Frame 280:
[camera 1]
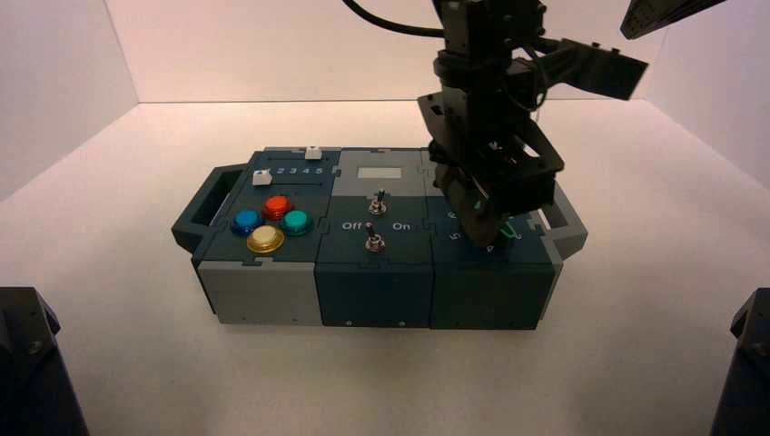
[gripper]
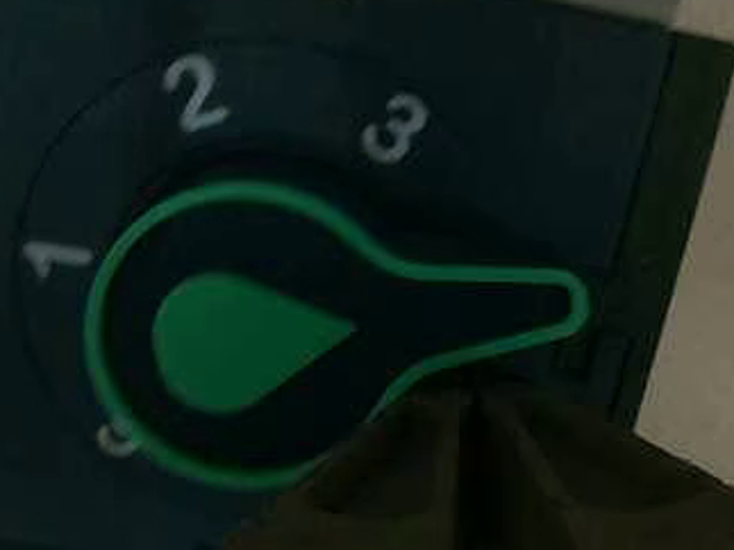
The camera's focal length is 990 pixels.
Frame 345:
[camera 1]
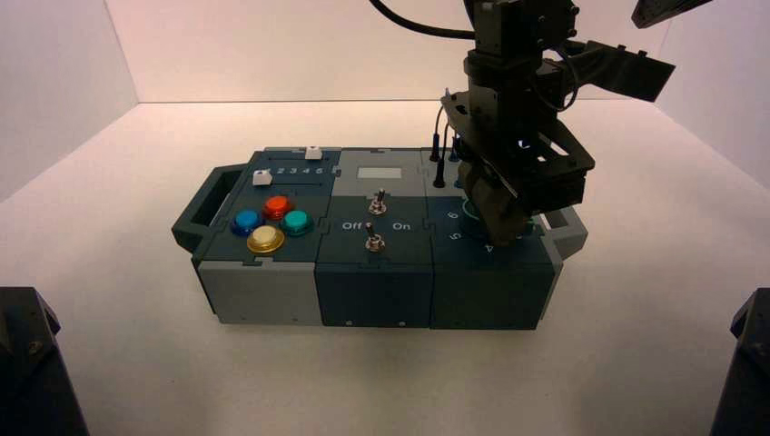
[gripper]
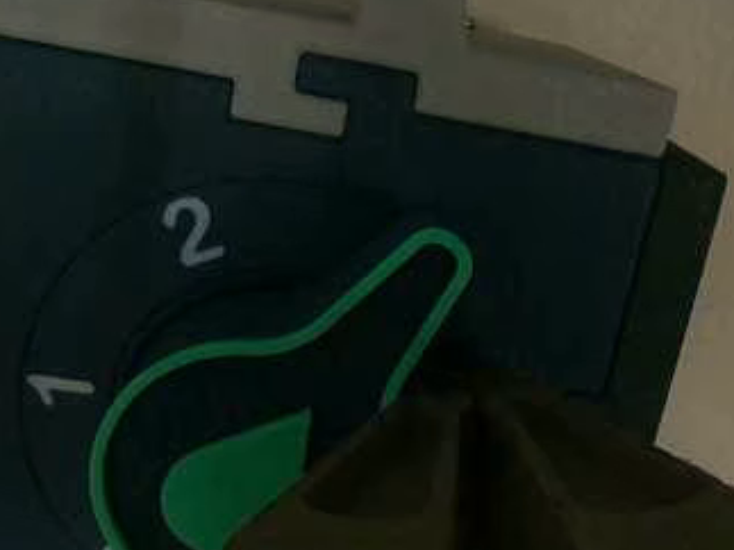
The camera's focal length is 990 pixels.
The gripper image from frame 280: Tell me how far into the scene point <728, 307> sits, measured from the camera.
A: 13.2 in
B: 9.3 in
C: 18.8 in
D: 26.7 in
B
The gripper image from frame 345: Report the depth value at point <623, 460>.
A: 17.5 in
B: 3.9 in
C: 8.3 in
B
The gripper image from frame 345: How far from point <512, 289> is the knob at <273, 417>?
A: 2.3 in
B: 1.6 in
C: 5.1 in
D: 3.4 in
B
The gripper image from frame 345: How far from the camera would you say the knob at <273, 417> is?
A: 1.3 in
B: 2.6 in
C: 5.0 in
C
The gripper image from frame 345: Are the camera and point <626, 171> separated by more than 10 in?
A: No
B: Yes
A
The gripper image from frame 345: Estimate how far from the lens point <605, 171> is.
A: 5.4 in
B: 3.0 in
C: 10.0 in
A
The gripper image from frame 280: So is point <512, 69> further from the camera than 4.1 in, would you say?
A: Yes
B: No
A
